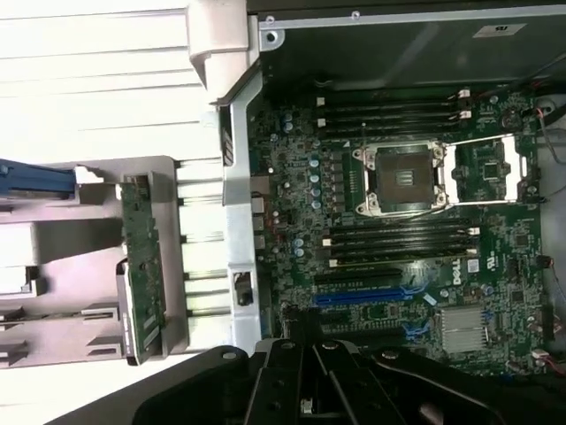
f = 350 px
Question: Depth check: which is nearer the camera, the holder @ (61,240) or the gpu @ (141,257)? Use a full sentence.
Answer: Looking at the holder @ (61,240) and the gpu @ (141,257), the camera sits closer to the holder.

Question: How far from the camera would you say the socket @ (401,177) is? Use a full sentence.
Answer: Measured from the camera, the socket @ (401,177) is 35.1 centimetres away.

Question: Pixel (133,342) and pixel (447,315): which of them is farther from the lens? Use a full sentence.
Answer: Seen from the camera, of pixel (133,342) and pixel (447,315) the further one is pixel (447,315).

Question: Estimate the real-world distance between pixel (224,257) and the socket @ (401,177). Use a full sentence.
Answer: Pixel (224,257) and the socket @ (401,177) are 20.0 centimetres apart.

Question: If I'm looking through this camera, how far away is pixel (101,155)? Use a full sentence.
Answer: Pixel (101,155) has a depth from the camera of 36.3 centimetres.

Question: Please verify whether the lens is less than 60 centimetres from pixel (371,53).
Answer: Yep

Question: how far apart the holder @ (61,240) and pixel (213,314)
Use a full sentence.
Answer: As the crow flies, the holder @ (61,240) to pixel (213,314) is 17.1 centimetres.

